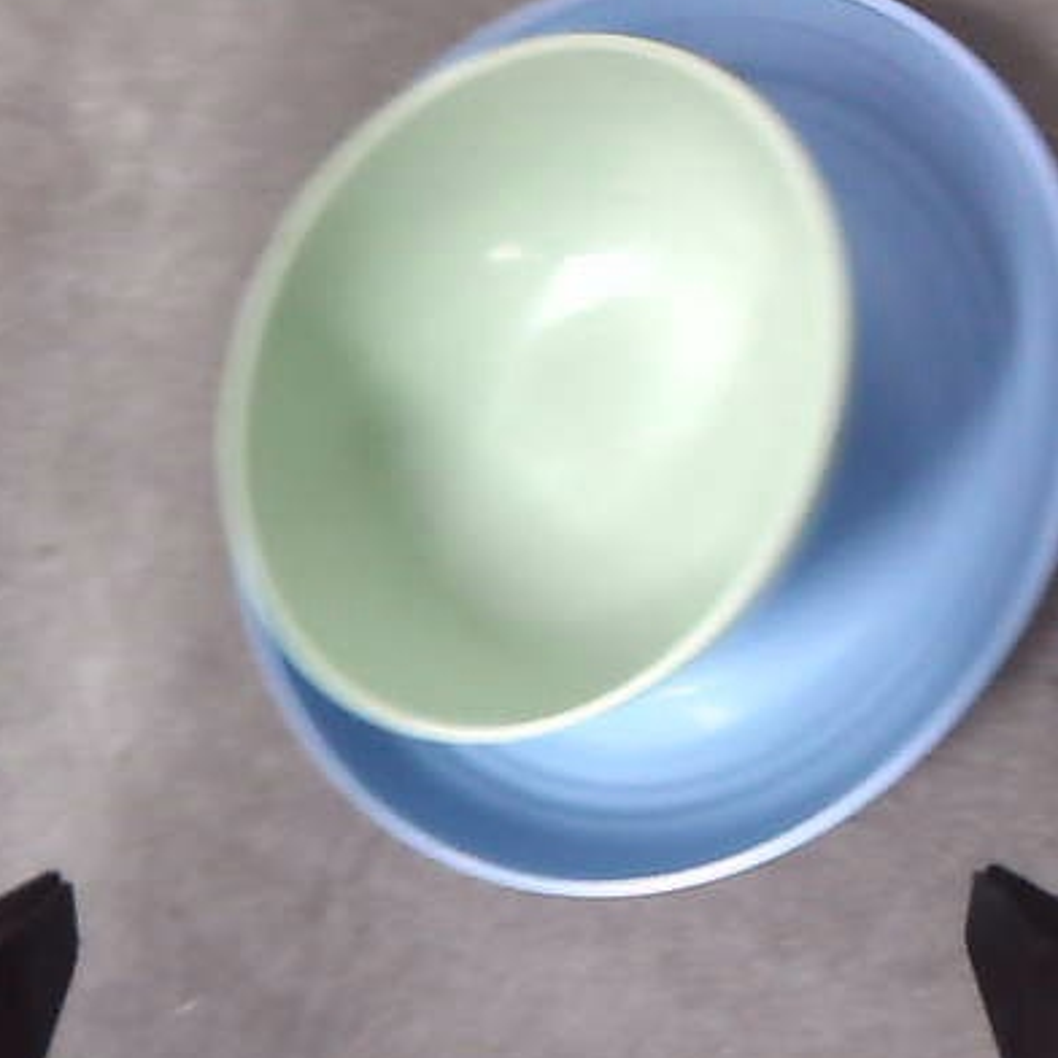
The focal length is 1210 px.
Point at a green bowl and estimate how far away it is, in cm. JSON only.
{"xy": [543, 344], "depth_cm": 29.3}
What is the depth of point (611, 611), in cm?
27.6
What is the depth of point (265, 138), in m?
0.354
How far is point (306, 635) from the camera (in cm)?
25.8
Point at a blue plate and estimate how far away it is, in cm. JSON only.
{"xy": [910, 592], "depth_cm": 24.6}
